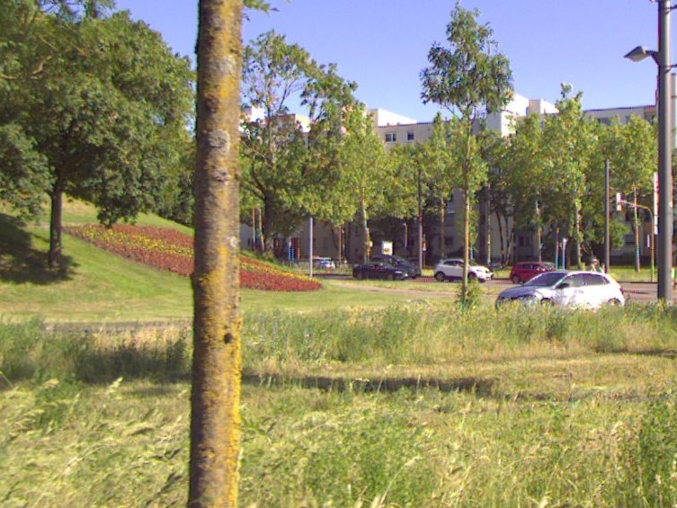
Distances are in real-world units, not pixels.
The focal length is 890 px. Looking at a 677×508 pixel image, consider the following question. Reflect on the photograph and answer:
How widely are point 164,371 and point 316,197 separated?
33.3 m

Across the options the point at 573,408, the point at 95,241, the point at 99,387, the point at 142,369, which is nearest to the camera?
the point at 573,408

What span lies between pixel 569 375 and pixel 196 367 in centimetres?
406

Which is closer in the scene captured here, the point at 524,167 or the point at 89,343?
the point at 89,343

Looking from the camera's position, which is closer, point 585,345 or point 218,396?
point 218,396

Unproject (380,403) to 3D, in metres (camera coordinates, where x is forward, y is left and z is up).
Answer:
(7.69, -0.38, -1.25)

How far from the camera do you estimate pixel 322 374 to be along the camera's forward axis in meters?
9.34

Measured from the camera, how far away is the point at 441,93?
16778 millimetres

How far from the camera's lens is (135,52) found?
1047 inches

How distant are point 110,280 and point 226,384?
2102cm

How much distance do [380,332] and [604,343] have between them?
3.17 m

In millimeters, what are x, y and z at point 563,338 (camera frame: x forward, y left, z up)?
(12750, -3293, -1191)

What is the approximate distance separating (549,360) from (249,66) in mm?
36067

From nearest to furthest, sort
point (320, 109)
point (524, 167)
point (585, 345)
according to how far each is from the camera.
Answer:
point (585, 345) < point (320, 109) < point (524, 167)

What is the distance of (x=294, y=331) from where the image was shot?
11.8 meters

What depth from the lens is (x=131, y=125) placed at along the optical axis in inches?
1030

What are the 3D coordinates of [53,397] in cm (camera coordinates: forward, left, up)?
(687, 215, -105)

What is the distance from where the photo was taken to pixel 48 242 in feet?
94.7

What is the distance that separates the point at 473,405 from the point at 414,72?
33.8 feet

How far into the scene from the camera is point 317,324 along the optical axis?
489 inches

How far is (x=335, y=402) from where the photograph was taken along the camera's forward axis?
7.81 meters

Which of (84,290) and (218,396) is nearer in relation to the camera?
(218,396)

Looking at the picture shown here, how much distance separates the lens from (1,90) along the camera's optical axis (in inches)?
1035
